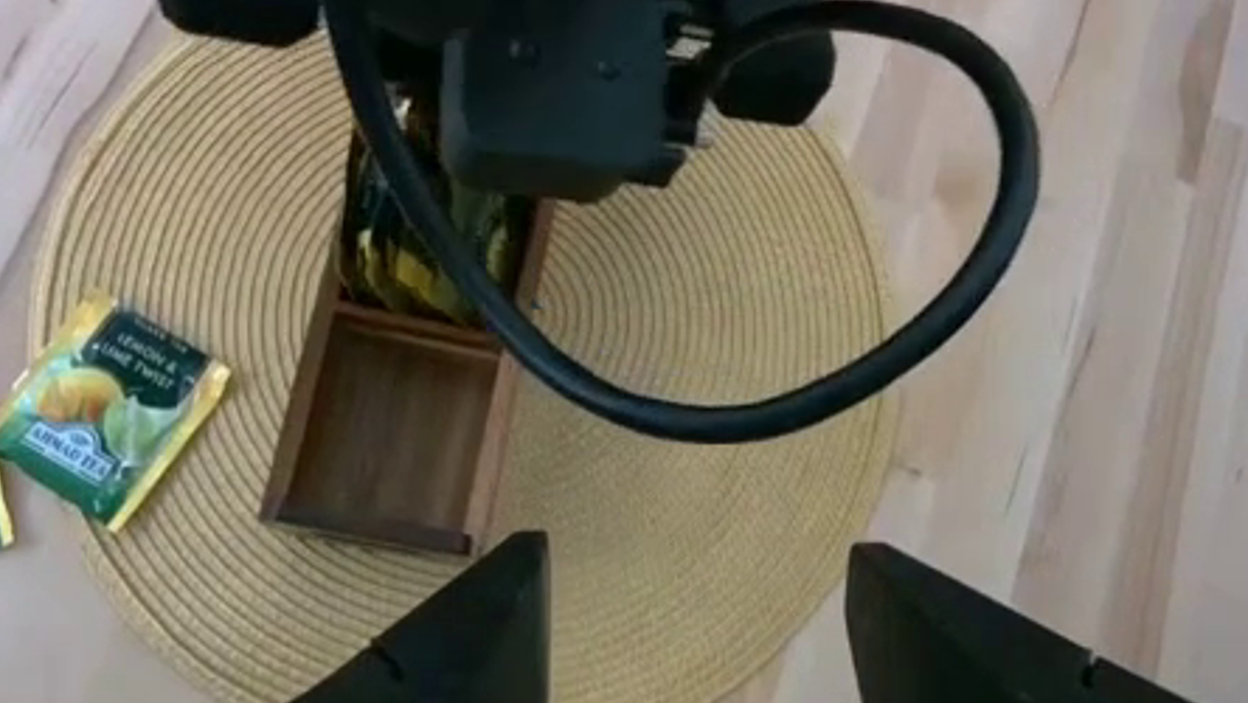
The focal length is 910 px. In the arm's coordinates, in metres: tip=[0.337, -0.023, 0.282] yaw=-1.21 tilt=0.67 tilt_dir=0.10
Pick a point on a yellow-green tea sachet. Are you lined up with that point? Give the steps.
Yellow-green tea sachet: at (111, 400)
Going straight down, the gripper lands at: (523, 664)
Gap right in the image ≈ -0.165 m
Gap up in the image ≈ 0.099 m
Image right, in the arm's axes = (cos(yaw), sin(yaw)) = (cos(-1.21), sin(-1.21)) = (0.353, -0.936)
Image up, in the arm's axes = (-sin(yaw), cos(yaw)) = (0.936, 0.353)
Move = gap right * image right + gap up * image up = -0.165 * (0.353, -0.936) + 0.099 * (0.936, 0.353) = (0.034, 0.189) m
Target = tip + move = (0.337, -0.023) + (0.034, 0.189) = (0.371, 0.166) m
Length of the move = sqrt(0.034^2 + 0.189^2) = 0.192 m
Lined up (within 0.02 m)? 0.192 >= 0.02, so no
